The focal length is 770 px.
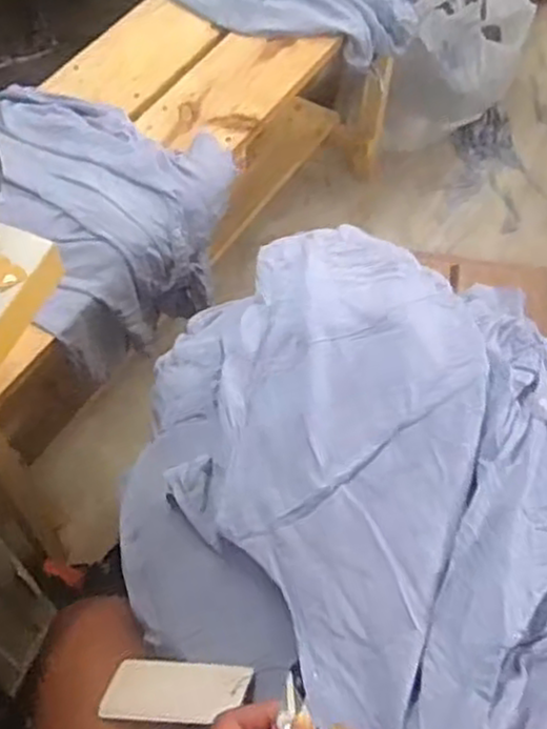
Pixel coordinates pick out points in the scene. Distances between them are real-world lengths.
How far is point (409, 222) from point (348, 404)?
103.0 cm

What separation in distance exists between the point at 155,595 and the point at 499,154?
4.328 ft

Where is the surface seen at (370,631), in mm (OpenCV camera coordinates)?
(59, 166, 490)

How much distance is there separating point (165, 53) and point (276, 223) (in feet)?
1.587

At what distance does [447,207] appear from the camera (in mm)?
1546

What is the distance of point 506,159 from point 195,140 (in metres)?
0.890

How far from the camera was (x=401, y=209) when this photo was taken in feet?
5.056

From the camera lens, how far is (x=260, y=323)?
0.641 m

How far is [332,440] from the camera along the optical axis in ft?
1.862

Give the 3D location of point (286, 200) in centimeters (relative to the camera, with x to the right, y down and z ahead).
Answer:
(2.3, -32.6, 150.2)

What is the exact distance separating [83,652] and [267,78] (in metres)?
0.806

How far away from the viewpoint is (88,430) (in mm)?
1226

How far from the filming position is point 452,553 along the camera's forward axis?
1.667 feet

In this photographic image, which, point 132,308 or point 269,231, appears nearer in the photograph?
point 132,308

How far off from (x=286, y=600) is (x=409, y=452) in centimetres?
13.2

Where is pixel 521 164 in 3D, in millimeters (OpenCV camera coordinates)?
(515, -422, 1631)

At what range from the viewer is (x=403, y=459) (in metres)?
0.547

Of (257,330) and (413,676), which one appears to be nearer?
(413,676)

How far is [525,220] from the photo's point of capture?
153.9cm

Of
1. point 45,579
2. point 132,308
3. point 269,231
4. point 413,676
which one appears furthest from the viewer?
point 269,231

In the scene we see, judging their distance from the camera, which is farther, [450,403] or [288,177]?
[288,177]

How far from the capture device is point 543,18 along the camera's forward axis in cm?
190.2

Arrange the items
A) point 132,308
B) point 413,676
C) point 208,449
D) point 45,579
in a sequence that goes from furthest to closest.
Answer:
point 45,579, point 132,308, point 208,449, point 413,676
